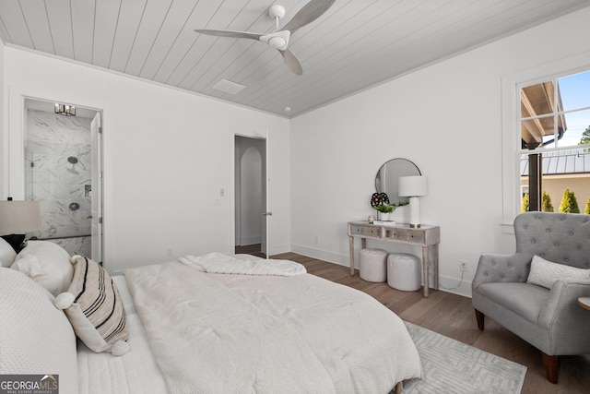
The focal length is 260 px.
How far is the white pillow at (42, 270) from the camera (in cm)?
115.9
